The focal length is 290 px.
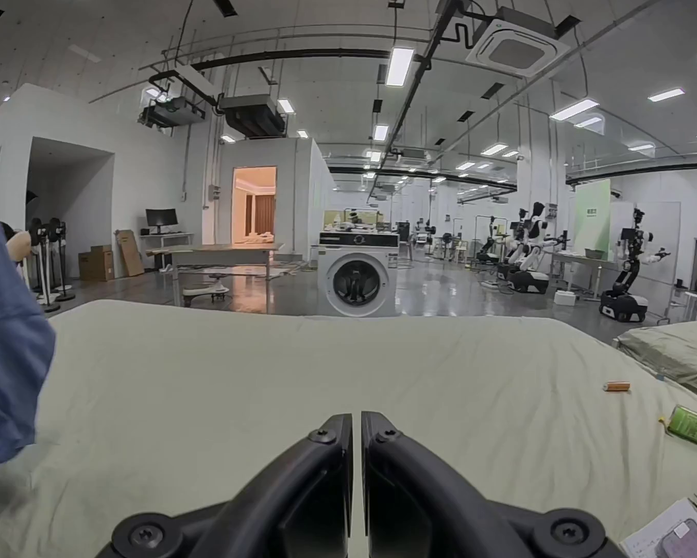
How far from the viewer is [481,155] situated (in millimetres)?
7789

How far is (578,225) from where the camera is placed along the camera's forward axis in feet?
14.614

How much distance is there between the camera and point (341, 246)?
2116 millimetres

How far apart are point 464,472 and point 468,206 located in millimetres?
8657

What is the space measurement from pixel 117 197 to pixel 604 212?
8785 millimetres

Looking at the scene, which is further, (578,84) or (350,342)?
(578,84)

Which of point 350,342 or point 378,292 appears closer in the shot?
point 350,342

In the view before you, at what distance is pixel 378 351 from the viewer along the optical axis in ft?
2.363

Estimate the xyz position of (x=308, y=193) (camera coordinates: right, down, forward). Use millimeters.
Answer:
(-981, -2072, 6880)

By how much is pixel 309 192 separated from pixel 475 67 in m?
5.377

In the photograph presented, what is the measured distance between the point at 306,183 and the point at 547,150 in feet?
20.004

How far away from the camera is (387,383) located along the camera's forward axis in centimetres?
56.5

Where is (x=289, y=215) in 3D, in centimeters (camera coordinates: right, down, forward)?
(-143.7, -156.0, 696.5)

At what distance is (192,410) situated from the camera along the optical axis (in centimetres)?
42.9

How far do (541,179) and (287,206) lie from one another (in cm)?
632.0

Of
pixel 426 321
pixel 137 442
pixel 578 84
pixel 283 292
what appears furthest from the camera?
pixel 578 84

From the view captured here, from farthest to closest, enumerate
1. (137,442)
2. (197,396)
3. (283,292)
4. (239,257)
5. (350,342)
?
1. (283,292)
2. (239,257)
3. (350,342)
4. (197,396)
5. (137,442)

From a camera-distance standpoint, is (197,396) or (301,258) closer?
(197,396)

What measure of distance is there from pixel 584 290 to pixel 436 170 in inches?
219.99

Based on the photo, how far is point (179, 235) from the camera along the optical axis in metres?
5.702

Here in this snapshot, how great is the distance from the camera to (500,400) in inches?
18.86

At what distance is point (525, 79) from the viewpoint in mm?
5548

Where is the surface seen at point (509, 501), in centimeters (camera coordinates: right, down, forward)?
(19.4, 27.2, 25.2)
